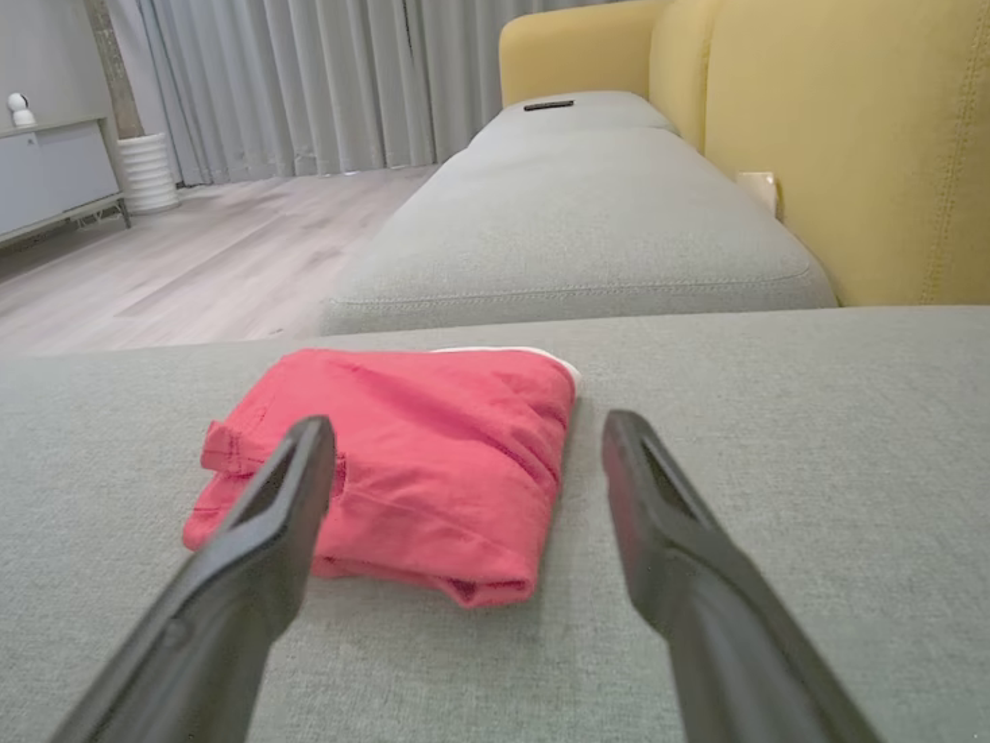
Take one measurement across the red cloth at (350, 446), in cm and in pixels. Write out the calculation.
Actual size ≈ 14.7 cm
Edge pixels: (226, 420), (557, 491)
Size in pixels = √((557 - 226)² + (491 - 420)²) = 339 px
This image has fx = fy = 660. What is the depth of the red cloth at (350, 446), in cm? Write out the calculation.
Depth = focal length · actual size / size in pixels = 660 · 14.7 / 339 = 28.6 cm
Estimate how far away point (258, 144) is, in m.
3.990
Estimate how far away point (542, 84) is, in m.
2.797
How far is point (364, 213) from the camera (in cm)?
280.4
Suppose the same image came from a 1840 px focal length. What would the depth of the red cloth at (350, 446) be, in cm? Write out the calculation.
Depth = focal length · actual size / size in pixels = 1840 · 14.7 / 339 = 79.8 cm
